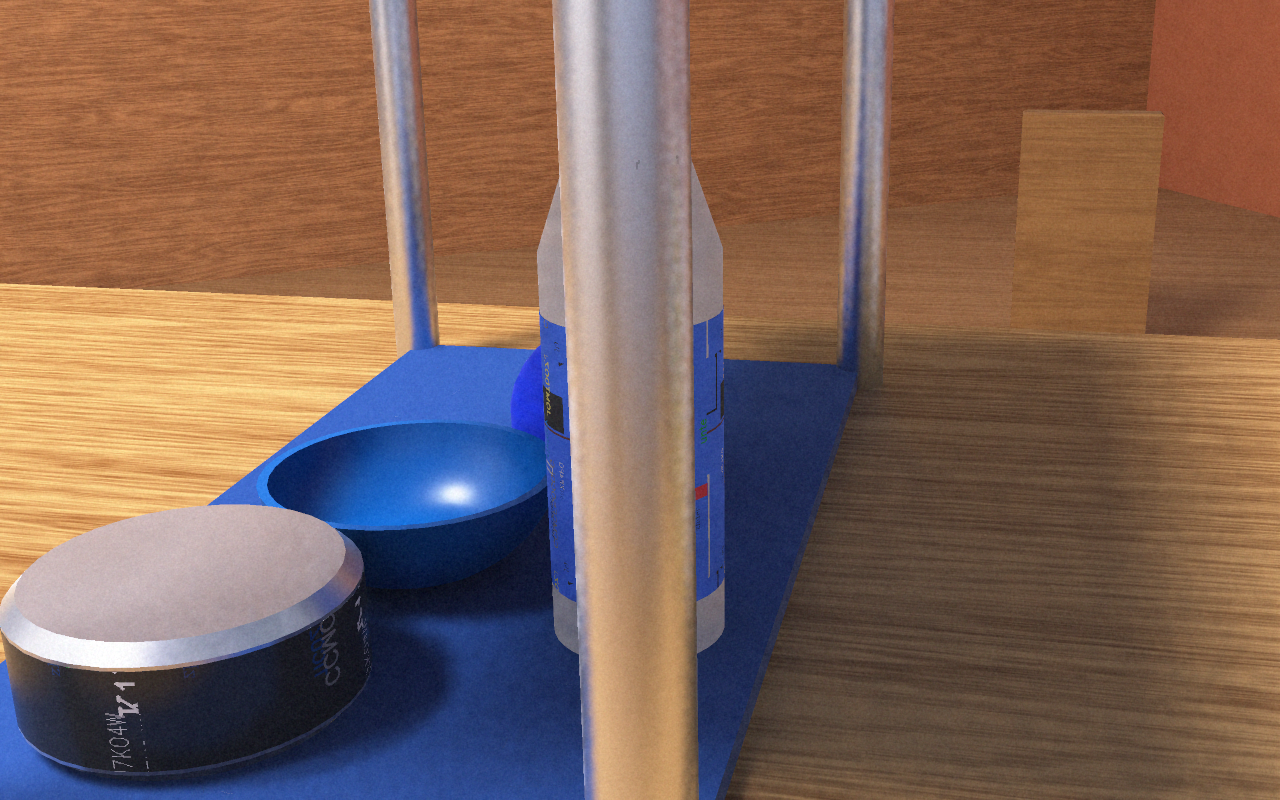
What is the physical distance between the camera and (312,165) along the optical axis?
360.7cm

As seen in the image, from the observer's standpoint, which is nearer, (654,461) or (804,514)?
(654,461)

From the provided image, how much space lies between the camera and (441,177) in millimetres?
3730

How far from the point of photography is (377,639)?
396mm

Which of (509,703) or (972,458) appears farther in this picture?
(972,458)

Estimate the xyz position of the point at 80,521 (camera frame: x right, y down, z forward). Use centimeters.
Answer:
(-18.7, 4.1, 49.5)

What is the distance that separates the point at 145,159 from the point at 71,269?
0.312m

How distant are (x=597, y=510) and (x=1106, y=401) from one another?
408mm

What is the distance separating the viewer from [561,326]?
35.8cm

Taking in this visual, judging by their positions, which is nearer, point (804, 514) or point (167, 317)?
point (804, 514)

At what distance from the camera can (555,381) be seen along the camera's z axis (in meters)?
0.365

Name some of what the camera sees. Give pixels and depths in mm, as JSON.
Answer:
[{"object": "can", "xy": [187, 641], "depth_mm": 324}]

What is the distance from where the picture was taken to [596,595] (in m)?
0.230

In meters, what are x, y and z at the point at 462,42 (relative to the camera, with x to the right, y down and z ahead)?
(-0.436, -0.879, 3.648)

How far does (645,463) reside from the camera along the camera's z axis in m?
0.220

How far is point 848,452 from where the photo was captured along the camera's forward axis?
1.768 ft

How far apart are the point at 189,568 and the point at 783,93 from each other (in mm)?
3770

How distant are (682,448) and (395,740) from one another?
0.158 meters
